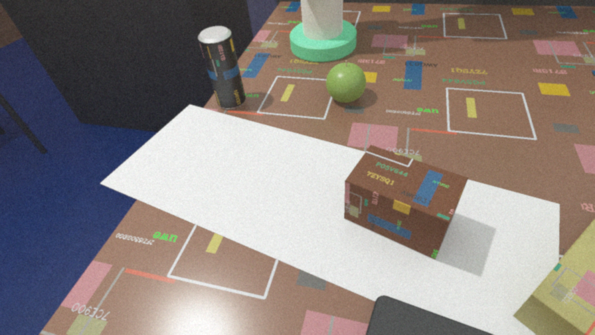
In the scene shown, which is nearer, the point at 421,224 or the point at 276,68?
the point at 421,224

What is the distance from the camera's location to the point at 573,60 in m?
0.656

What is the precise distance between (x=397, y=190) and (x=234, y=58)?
0.359 meters

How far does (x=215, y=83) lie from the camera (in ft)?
1.971

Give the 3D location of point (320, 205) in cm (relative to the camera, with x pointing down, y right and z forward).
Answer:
(5.0, 3.1, 46.9)

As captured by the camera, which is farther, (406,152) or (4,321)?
(4,321)

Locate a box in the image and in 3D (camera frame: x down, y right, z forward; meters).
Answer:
[402,199], at (0.034, 0.111, 0.371)

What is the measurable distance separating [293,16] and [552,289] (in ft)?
2.627

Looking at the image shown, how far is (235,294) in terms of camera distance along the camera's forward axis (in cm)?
39.2

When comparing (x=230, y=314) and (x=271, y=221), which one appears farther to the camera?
(x=271, y=221)

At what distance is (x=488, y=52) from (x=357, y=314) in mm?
601

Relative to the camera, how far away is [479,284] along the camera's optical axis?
1.235 ft

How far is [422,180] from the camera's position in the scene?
1.270ft

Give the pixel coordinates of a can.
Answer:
(222, 66)

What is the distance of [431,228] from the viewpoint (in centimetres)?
36.8

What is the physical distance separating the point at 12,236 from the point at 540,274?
1751 mm

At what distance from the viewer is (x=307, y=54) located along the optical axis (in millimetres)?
722

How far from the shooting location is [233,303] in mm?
386

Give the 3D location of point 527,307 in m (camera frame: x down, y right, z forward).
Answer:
(0.131, 0.215, 0.328)
